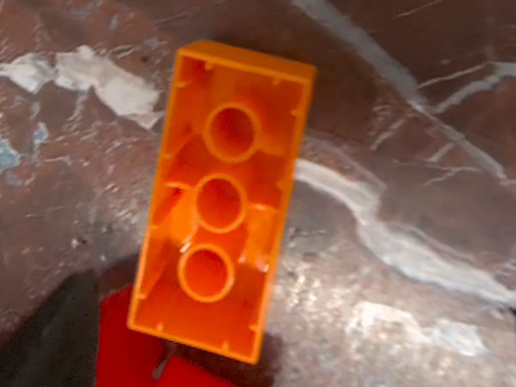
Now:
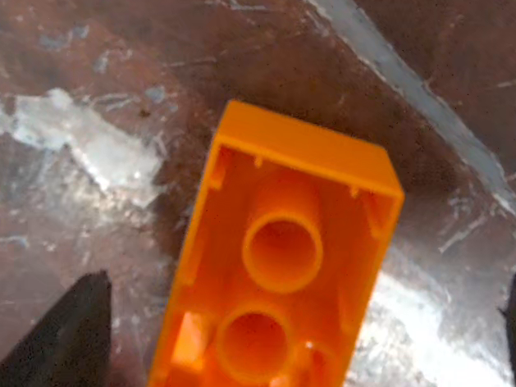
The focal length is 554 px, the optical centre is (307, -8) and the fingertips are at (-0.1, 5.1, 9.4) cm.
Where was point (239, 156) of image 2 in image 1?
[195, 63]
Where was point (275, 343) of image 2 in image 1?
[234, 203]
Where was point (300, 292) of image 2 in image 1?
[247, 161]
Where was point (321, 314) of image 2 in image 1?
[264, 178]
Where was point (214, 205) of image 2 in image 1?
[182, 101]
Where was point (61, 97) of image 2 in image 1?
[86, 51]
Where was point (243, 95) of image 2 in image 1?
[211, 37]
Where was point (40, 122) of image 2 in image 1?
[73, 71]
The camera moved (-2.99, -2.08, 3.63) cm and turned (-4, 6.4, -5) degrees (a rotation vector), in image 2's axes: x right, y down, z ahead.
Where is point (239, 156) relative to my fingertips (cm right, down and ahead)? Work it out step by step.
In image 1: (195, 63)
Lens distortion: small
Corrected for the turn = (195, 63) rotated by (4, -6.4, 5) degrees = (125, 13)
Disparity in y = 13 - 156 = -143 px
Pixels from centre = 13 - (-8) = 21 px
Depth = (focal length * move down - pixels from centre * move ahead) / disparity = (554 * (-2.08) - 21 * 3.63) / (-143) = (-1152.32 - 76.23) / (-143) = -1228.55 / (-143) = 8.6 cm
Right of the camera ~ -1.1 cm
Down from the camera ~ 2.4 cm
Offset = (right, down, depth) - fingertips = (-1.1, 2.4, 8.6) - (-0.1, 5.1, 9.4) = (-1.0, -2.7, -0.8) cm
If I closed now, would that point be between the fingertips? no
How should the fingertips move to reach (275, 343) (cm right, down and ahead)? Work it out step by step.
In image 1: (234, 203)
Lens distortion: small
Corrected for the turn = (234, 203) rotated by (4, -6.4, 5) degrees = (156, 154)
Disparity in y = 154 - 343 = -189 px
Pixels from centre = 154 - (-8) = 162 px
Depth = (focal length * move down - pixels from centre * move ahead) / disparity = (554 * (-2.08) - 162 * 3.63) / (-189) = (-1152.32 - 588.06) / (-189) = -1740.38 / (-189) = 9.2 cm
Right of the camera ~ -0.5 cm
Down from the camera ~ 5.5 cm
Offset = (right, down, depth) - fingertips = (-0.5, 5.5, 9.2) - (-0.1, 5.1, 9.4) = (-0.4, 0.4, -0.2) cm
If I closed now, would that point be between the fingertips? yes
